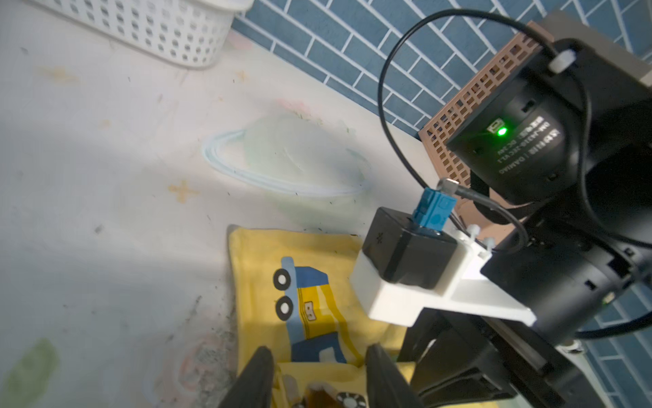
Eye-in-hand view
Move the jaws to point at the white perforated plastic basket at (x=180, y=30): how far each way?
=> 0.14m to the left; 0.14m up
I need the approach-axis distance from the fingertips to the white perforated plastic basket at (x=180, y=30).
=> approx. 0.23m
